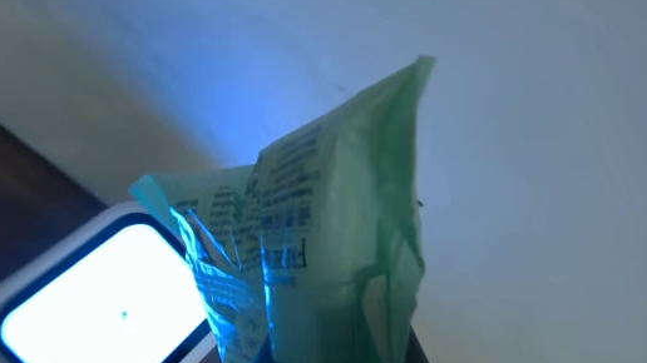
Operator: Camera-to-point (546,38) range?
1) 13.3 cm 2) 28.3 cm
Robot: 1
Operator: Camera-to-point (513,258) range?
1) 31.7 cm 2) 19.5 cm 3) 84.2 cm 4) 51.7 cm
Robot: 2
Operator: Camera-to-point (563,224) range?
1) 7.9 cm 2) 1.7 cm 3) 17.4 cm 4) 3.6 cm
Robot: 3
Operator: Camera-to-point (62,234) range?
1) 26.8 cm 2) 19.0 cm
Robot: 1
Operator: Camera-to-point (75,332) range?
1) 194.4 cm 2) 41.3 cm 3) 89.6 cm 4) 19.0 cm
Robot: 4
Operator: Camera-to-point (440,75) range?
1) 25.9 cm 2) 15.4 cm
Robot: 2
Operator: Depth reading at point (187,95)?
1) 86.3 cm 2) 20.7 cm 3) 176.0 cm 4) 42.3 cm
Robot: 2
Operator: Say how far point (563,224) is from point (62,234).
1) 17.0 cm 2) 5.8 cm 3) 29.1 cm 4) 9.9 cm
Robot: 3
